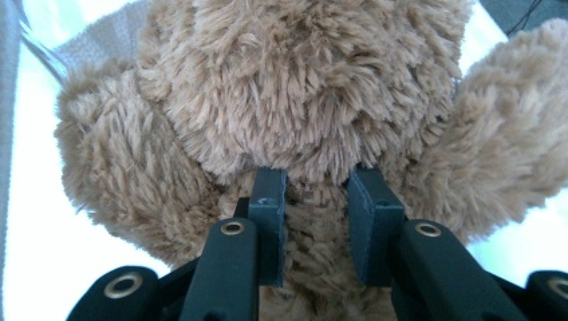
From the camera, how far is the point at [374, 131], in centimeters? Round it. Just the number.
9
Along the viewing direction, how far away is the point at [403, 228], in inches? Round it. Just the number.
3
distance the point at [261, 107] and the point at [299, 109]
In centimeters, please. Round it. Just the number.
1
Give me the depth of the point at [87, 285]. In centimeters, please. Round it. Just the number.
24
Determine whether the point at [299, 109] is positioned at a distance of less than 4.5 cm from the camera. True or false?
False.
